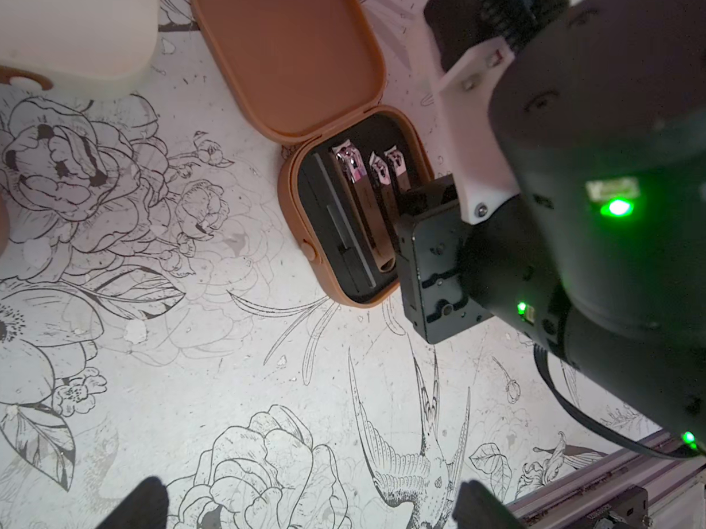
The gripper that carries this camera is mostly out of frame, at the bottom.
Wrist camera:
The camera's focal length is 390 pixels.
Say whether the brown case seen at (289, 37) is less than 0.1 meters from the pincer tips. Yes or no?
no
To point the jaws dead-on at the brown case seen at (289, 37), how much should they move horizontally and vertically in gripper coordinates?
0.016 meters left / 0.108 meters up
